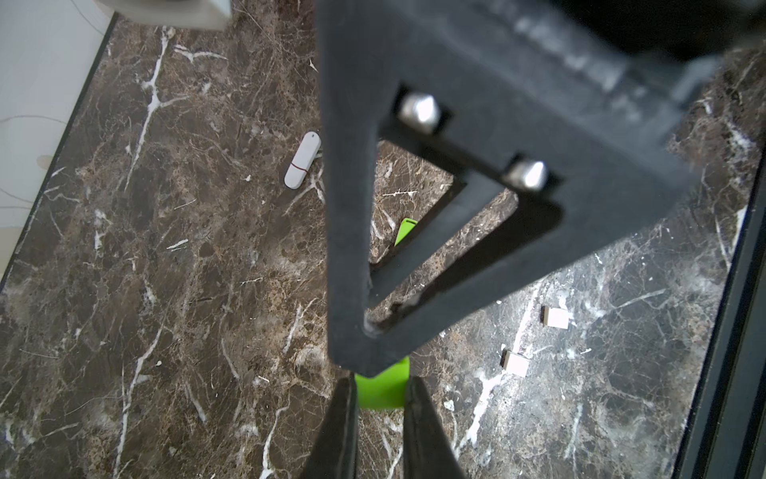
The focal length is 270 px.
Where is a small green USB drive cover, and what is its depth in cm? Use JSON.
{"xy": [383, 387], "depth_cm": 9.0}
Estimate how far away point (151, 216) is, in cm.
30.2
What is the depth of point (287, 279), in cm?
27.9
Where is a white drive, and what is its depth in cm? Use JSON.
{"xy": [303, 159], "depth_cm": 28.1}
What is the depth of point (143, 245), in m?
0.299
